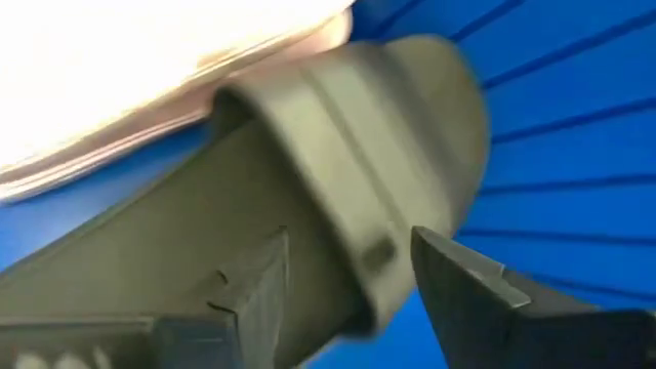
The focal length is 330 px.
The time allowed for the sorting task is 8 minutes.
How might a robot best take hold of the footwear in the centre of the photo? It should grip the broad strap firmly from its edge and lift steadily.
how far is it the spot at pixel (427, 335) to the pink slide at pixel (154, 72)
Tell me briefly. About 239 mm apart.
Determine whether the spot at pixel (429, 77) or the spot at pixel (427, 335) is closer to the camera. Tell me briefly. The spot at pixel (429, 77), it seems.
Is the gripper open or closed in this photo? The gripper is open, with a gap between its fingers.
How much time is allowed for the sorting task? The time allowed for the sorting task is 8 minutes.
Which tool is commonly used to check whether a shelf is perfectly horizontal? A spirit level
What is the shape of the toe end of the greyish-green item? Rounded
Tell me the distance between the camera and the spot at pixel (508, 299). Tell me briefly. Depth: 62 mm.
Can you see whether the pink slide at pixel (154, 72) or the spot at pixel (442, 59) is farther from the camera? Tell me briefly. the spot at pixel (442, 59)
